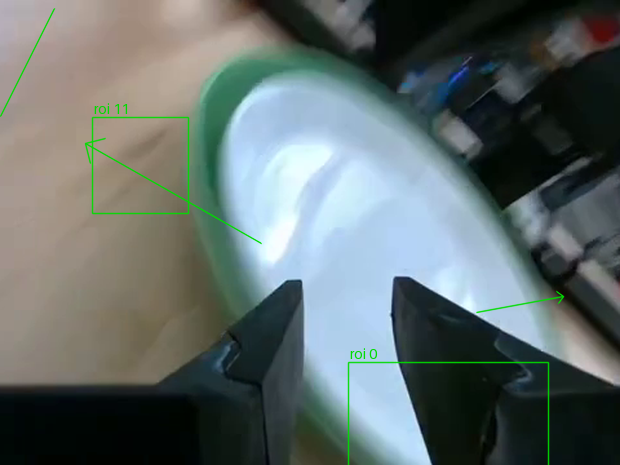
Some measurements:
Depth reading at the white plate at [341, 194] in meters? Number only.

0.244

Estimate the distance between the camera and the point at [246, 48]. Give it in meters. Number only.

0.294

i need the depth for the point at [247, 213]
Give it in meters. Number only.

0.185

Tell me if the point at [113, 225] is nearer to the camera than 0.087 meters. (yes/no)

no

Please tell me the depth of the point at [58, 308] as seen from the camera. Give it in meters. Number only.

0.127

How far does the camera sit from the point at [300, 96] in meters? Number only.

0.234

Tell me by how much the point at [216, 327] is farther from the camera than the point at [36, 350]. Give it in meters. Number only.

0.041

